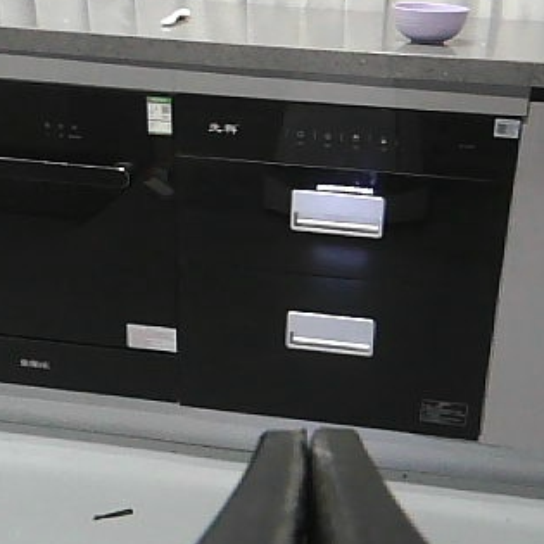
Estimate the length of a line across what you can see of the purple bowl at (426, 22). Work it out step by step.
True size: about 11.2 cm
Opposite edges: (396, 22), (463, 22)
Apparent size = 463 - 396 = 67 px
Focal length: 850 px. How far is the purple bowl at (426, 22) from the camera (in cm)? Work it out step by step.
Distance from the camera = focal length * true size / apparent size = 850 * 11.2 / 67 = 142.1 cm
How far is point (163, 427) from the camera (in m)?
1.73
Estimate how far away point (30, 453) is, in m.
1.72
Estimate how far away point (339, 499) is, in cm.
9.5
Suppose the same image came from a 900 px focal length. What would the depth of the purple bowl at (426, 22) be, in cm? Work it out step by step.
Distance from the camera = focal length * true size / apparent size = 900 * 11.2 / 67 = 150.4 cm
